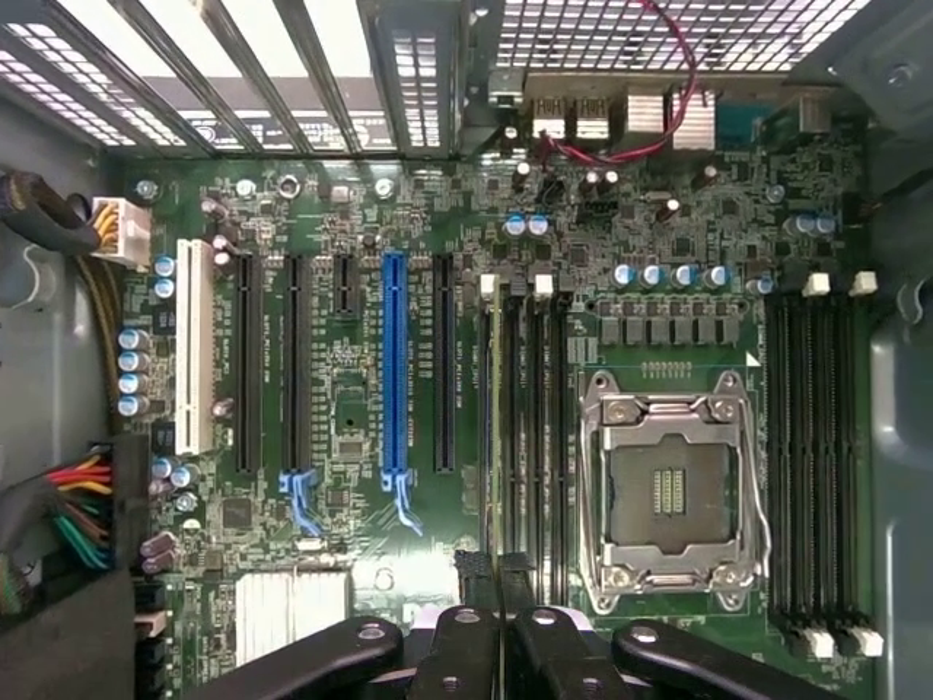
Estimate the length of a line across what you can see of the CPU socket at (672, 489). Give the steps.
Physical size: about 8.3 cm
Edges: (671, 394), (675, 591)
Size in pixels = sqrt((675 - 671)^2 + (591 - 394)^2) = 197 px
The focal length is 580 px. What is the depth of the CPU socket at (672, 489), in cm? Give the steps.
Depth = focal length * physical size / size in pixels = 580 * 8.3 / 197 = 24.4 cm
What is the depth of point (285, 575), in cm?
23.6
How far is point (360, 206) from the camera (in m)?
0.246
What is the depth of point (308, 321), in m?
0.243
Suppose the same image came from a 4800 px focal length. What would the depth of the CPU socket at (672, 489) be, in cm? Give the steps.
Depth = focal length * physical size / size in pixels = 4800 * 8.3 / 197 = 202.2 cm
